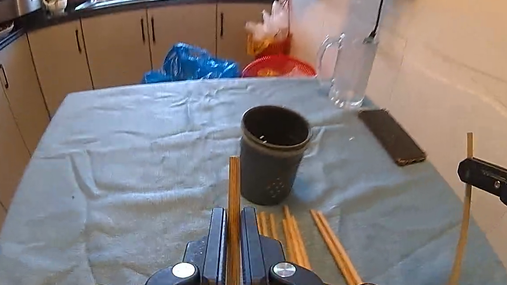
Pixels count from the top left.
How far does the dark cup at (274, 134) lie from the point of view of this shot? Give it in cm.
34.3

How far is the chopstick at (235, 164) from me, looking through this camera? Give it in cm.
14.2

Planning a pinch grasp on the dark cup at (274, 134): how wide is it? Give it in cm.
6.9

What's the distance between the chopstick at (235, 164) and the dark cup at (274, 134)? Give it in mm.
208

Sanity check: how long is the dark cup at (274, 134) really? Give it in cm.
12.3

